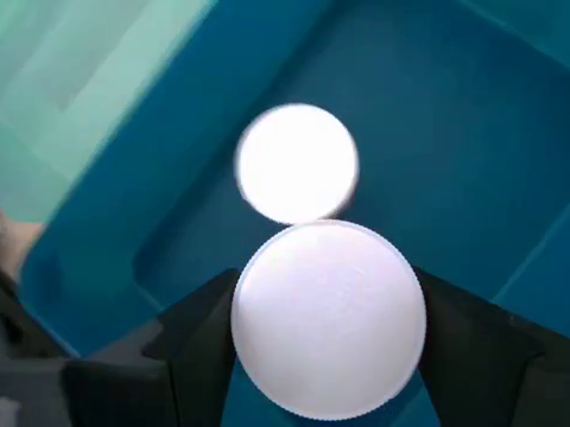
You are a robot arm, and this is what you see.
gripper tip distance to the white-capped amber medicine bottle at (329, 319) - 0.7 in
